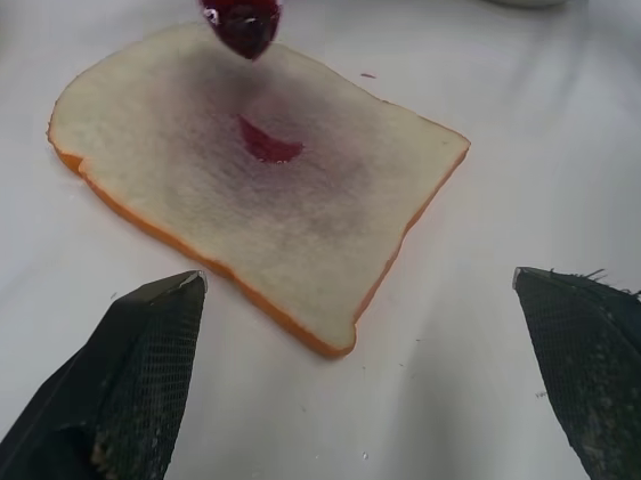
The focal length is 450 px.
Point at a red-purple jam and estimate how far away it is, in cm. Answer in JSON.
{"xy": [267, 148], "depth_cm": 16.3}
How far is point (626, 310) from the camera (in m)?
0.07
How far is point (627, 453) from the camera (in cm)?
6.6
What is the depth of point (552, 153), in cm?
20.2
